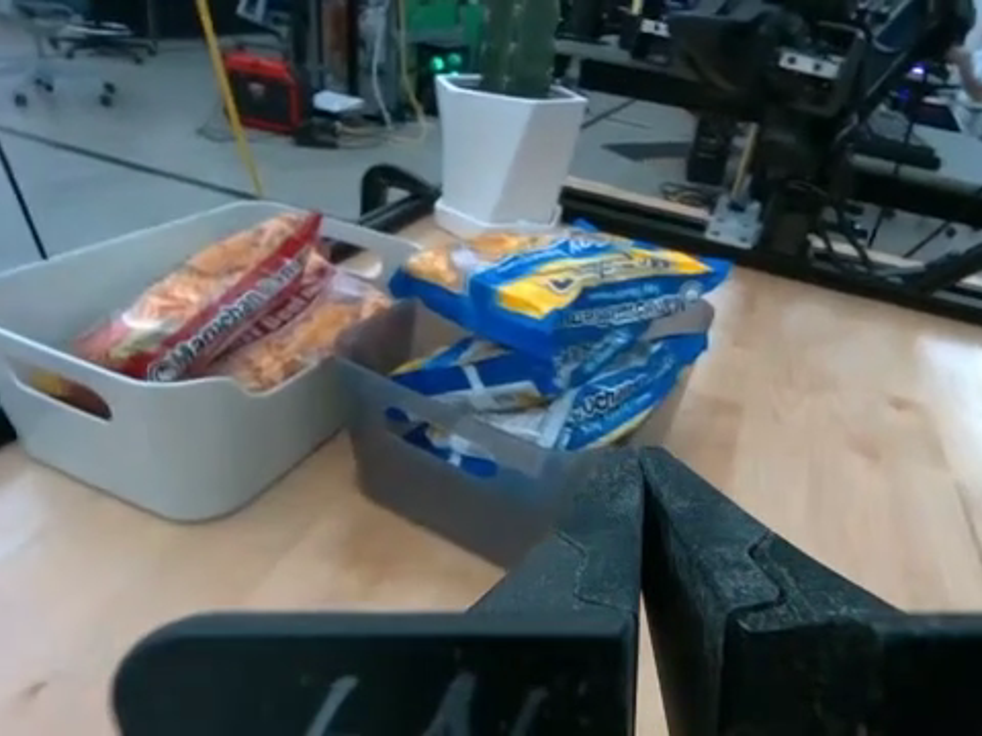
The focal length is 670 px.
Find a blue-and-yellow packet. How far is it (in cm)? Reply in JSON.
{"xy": [547, 289], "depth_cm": 29.1}
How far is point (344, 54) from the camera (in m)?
4.466
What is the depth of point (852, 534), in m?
0.362
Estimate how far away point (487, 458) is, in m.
0.277
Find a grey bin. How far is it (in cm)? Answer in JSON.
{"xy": [494, 512], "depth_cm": 29.4}
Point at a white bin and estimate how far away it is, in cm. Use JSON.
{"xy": [197, 442], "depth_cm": 27.5}
